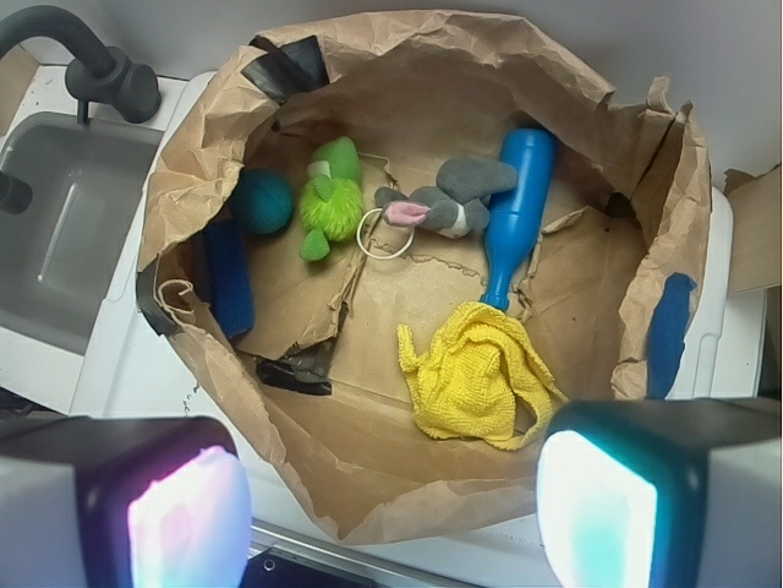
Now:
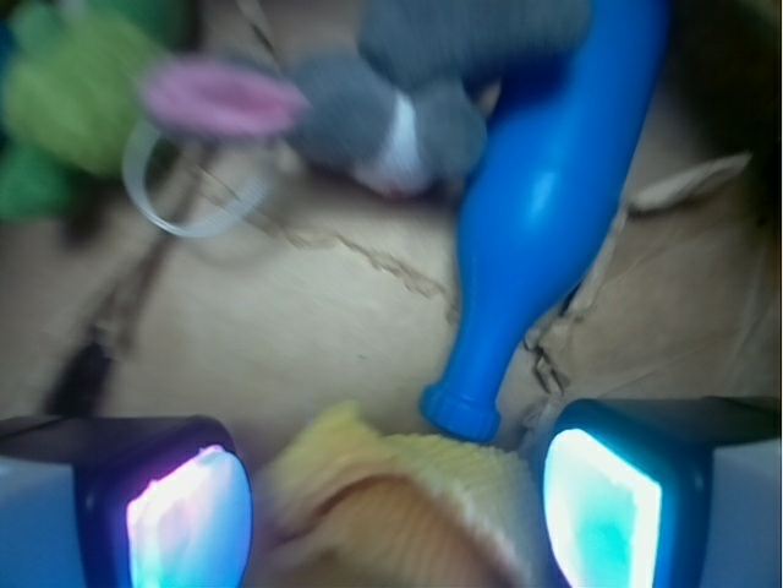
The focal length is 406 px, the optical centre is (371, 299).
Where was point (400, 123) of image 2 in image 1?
[459, 213]
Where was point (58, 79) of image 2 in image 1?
[335, 205]
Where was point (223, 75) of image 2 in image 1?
[407, 205]
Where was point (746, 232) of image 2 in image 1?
[599, 235]
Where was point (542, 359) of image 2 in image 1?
[520, 294]
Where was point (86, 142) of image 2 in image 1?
[344, 228]
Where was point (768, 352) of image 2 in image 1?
[617, 282]
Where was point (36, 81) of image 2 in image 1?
[327, 206]
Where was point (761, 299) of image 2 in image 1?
[610, 261]
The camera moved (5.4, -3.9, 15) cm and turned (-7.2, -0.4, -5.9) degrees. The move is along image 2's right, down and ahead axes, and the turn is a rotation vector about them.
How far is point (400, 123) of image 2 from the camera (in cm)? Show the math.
Match in image 1: (459, 213)
Lens distortion: small
With the camera's turn undone = (459, 213) rotated by (7.2, 0.4, 5.9) degrees = (476, 168)
Disparity in x = 476 − 400 = 76 px
Pixels from centre = 476 − 371 = 105 px
Depth = (focal length × move right − pixels from centre × move ahead) / disparity = (406 × 5.4 − 105 × 15) / 76 = (2192.4 − 1575) / 76 = 617.4 / 76 = 8.1 cm
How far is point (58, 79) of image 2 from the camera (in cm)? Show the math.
Match in image 1: (335, 205)
Lens distortion: too large to triangulate
Estimated depth ≈ 7.8 cm
